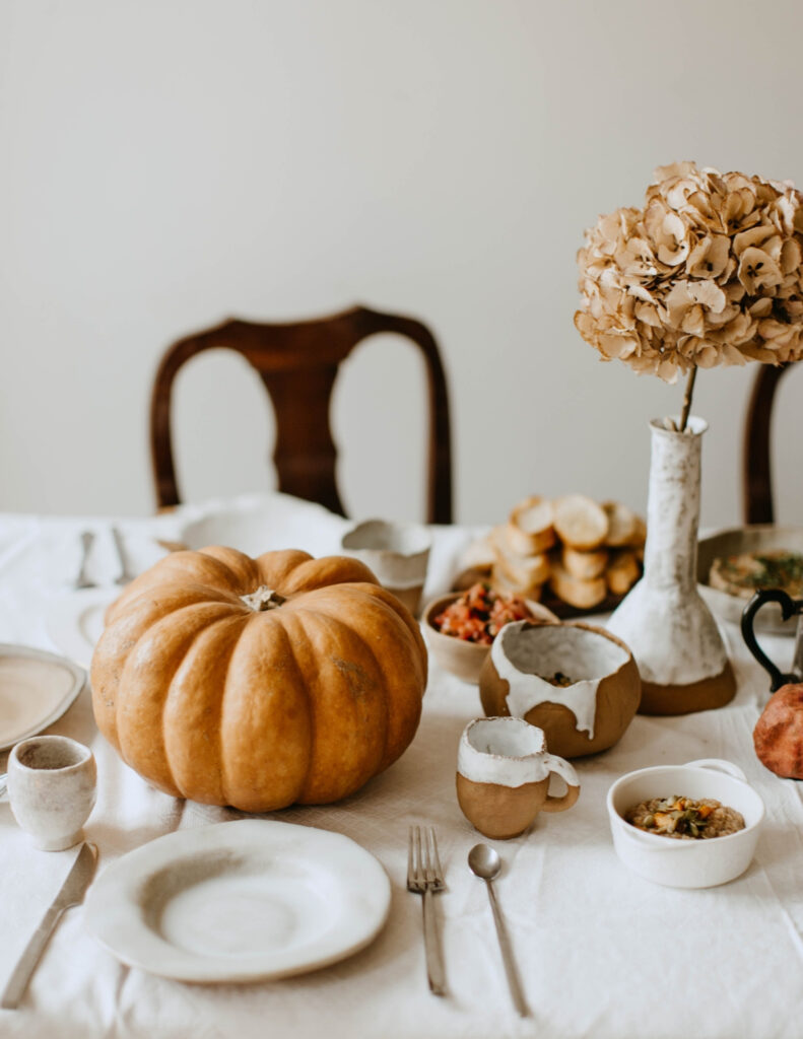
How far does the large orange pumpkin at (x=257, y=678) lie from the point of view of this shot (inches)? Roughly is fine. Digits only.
53
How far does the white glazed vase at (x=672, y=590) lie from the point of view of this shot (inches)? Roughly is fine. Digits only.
63
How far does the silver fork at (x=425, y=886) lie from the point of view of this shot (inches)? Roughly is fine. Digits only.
51
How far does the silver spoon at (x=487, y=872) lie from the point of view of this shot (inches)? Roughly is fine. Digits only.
52
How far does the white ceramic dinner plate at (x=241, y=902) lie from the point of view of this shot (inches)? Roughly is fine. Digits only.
50
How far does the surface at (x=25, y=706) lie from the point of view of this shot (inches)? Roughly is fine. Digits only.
62
